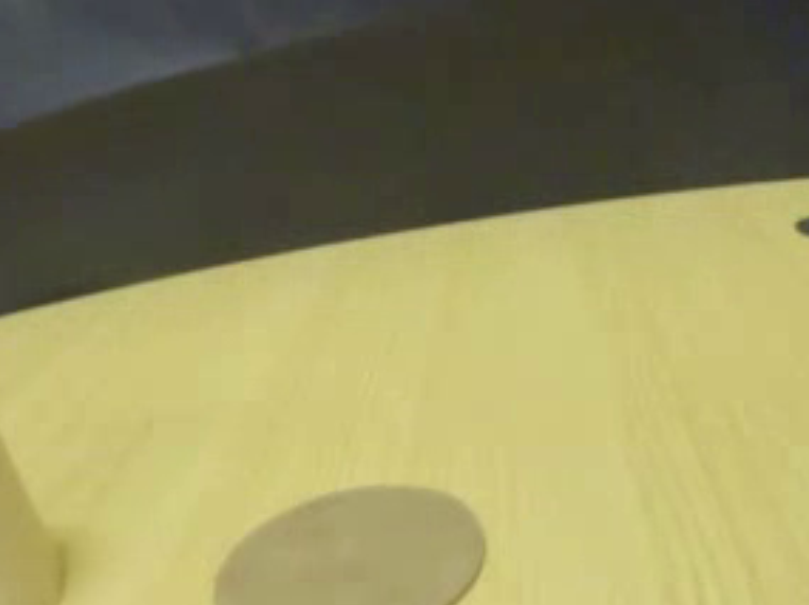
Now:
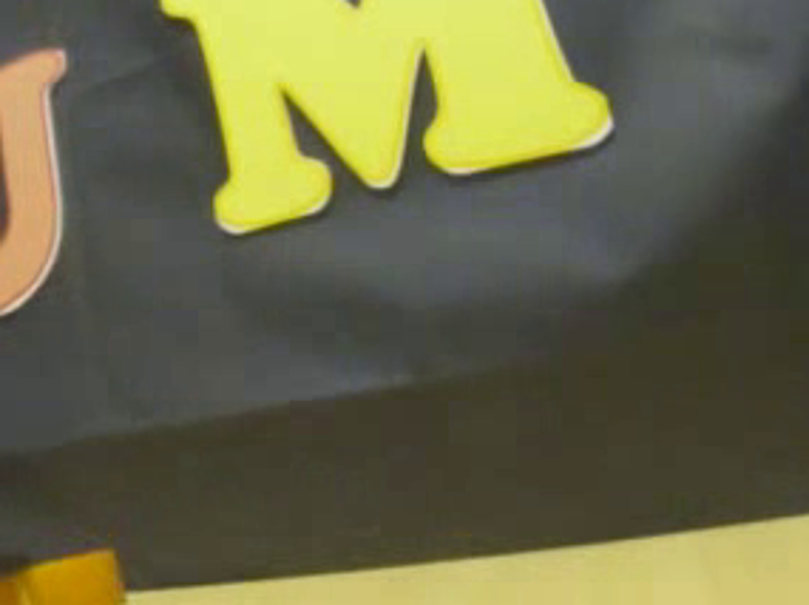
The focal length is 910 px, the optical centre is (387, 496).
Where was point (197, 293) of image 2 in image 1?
[11, 2]
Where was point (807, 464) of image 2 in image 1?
[673, 145]
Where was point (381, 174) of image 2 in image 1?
out of view
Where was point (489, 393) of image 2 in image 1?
[323, 76]
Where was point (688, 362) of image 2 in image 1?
[539, 37]
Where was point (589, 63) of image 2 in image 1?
out of view
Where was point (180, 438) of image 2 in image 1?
out of view
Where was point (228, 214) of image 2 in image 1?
out of view
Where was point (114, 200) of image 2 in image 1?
out of view
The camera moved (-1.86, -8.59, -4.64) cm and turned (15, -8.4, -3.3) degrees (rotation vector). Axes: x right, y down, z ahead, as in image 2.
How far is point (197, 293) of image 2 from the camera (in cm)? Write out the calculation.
Match in image 1: (11, 2)
Lens distortion: too large to triangulate
Depth by eye ≈ 76.9 cm
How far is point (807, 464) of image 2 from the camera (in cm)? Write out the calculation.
Match in image 1: (673, 145)
Lens distortion: too large to triangulate
Depth by eye ≈ 65.2 cm
